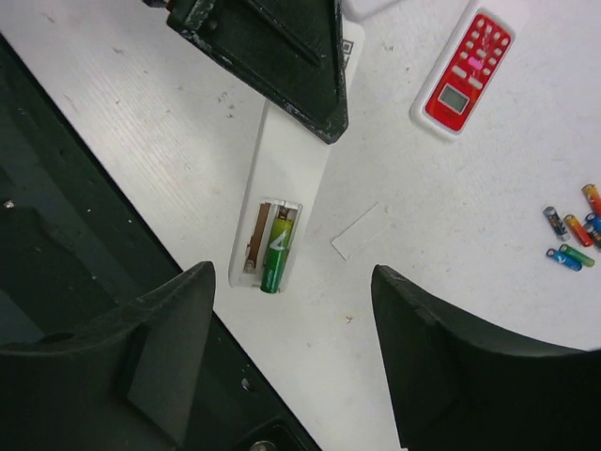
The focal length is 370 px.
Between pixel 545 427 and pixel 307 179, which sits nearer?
pixel 545 427

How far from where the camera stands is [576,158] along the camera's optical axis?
1.244 ft

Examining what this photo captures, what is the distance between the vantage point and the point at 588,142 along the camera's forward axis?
14.85 inches

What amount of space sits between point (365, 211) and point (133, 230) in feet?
0.706

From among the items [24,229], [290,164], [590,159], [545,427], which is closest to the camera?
[545,427]

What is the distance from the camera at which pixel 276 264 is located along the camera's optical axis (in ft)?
0.656

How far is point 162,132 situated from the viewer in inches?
12.37

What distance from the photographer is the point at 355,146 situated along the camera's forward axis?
34.2cm

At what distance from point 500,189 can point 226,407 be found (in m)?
0.362

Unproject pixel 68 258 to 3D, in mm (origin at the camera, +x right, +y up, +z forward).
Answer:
(-204, -31, 324)

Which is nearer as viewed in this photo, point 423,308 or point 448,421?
point 448,421

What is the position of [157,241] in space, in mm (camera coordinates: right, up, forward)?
(-129, -16, 338)

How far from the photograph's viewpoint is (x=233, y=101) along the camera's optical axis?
1.039 feet

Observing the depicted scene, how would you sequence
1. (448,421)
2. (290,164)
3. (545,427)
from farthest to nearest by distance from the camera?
(290,164)
(448,421)
(545,427)

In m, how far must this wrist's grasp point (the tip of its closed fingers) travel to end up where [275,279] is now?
0.056

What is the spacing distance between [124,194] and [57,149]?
63mm

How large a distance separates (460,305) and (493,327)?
1.147ft

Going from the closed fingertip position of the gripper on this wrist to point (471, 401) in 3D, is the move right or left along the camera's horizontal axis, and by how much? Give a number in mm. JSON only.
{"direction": "right", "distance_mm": 33}

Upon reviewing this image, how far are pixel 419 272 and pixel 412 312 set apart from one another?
305 mm

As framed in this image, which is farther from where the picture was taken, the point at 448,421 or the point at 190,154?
the point at 190,154

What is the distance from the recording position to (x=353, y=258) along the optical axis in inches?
14.48

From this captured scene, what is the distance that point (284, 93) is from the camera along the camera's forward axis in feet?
0.513

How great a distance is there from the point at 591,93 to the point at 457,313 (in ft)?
1.317

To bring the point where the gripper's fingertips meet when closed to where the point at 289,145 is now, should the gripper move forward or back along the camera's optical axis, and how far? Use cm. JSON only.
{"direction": "forward", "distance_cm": 2.7}

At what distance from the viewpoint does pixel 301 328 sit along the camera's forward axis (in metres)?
0.377

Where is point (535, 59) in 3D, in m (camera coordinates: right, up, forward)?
(0.226, 0.157, 0.348)

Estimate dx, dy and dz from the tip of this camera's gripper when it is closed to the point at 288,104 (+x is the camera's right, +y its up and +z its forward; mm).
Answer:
(-1, 70, 9)
